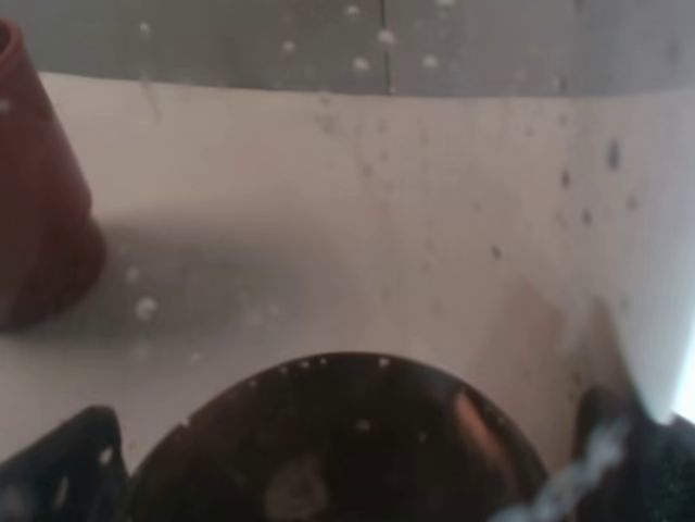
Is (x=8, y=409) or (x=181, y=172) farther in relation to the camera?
(x=181, y=172)

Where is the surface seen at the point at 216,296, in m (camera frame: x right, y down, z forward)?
(-0.050, 0.013, 0.248)

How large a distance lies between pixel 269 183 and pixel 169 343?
0.096m

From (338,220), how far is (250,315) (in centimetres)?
6.0

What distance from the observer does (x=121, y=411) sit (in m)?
0.215

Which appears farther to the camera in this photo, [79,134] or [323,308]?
[79,134]

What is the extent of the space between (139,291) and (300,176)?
0.294 ft

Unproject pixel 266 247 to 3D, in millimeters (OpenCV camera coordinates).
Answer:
(-34, -6, 267)

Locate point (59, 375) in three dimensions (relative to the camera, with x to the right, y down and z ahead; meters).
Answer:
(-0.099, 0.038, 0.228)

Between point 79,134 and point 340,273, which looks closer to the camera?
point 340,273

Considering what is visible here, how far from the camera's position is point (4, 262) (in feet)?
0.723

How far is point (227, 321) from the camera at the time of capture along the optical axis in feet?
0.782

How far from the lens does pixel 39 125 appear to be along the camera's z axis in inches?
8.53

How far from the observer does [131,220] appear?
290mm

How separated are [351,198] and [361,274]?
48 mm

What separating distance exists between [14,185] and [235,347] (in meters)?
0.086

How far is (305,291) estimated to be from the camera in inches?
9.68

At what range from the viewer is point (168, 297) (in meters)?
0.251

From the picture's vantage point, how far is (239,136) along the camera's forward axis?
0.332 m

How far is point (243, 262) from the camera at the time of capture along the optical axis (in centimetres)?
26.2

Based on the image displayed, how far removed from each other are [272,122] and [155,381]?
6.45 inches
